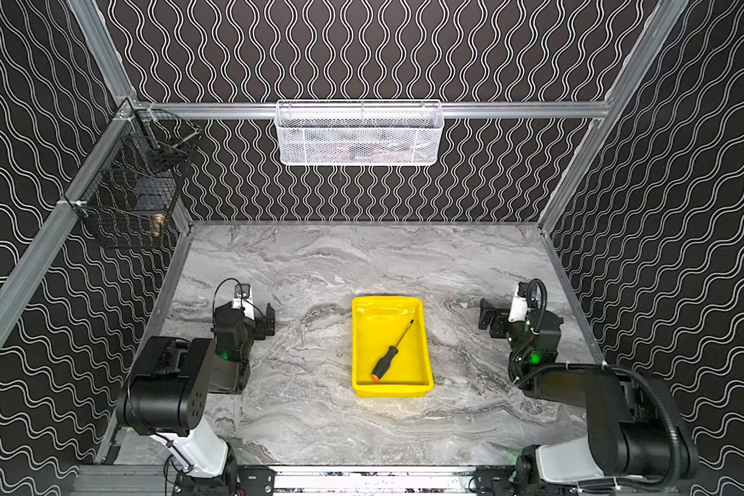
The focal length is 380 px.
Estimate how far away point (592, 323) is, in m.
1.041
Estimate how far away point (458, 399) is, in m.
0.880
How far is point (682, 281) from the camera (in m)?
0.743
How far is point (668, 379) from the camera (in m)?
0.772
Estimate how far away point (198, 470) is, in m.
0.618
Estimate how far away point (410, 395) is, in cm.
88.0
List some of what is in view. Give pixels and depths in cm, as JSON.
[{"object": "black orange screwdriver", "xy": [382, 367], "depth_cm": 89.7}, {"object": "yellow plastic bin", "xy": [390, 353], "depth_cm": 93.1}, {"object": "clear wire mesh basket", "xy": [333, 128], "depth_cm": 60.9}, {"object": "black wire basket", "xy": [130, 199], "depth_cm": 95.3}]
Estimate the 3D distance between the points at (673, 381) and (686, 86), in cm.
58.7
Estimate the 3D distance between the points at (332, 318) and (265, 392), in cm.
25.3
